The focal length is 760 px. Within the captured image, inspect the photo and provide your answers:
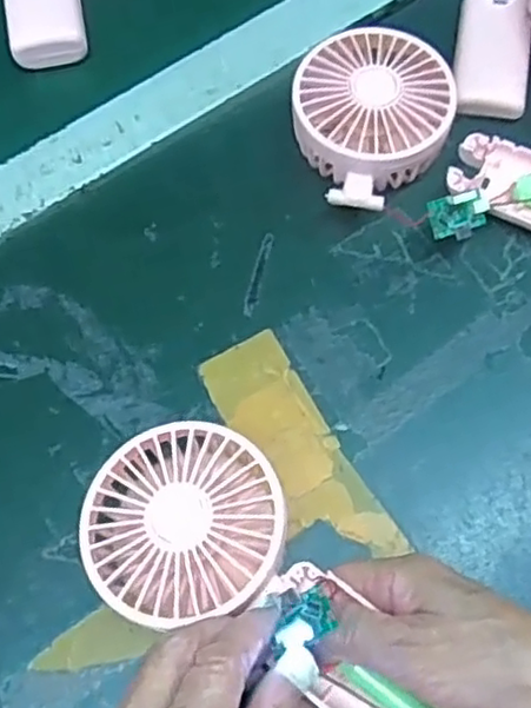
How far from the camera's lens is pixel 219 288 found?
0.414 metres

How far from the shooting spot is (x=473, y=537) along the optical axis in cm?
35.9

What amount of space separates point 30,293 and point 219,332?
0.345 ft

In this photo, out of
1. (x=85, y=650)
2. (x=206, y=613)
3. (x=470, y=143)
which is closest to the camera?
(x=206, y=613)

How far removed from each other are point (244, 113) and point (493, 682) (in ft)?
1.089

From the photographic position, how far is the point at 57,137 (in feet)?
1.458

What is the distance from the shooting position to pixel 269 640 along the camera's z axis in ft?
0.937

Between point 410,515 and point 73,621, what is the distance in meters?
0.165

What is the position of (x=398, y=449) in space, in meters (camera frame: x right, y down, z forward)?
(0.067, 0.048, 0.377)

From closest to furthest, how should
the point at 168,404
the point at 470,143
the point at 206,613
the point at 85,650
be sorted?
the point at 206,613
the point at 85,650
the point at 168,404
the point at 470,143

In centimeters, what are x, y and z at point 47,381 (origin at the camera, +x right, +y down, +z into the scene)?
(-11.3, 1.4, 39.7)

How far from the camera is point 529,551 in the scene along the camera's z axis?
0.355 m

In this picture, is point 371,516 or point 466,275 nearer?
point 371,516

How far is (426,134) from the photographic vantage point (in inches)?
15.63

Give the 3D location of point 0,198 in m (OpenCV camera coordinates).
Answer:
(-0.148, -0.087, 0.431)

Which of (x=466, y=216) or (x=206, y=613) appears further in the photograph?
(x=466, y=216)

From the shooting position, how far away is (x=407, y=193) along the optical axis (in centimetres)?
42.7

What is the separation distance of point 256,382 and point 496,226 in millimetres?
161

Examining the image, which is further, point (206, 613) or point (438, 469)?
point (438, 469)

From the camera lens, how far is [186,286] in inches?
16.32

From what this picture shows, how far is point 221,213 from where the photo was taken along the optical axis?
431 mm

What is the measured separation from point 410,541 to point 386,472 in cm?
3.5

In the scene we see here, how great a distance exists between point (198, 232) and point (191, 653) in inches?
9.17
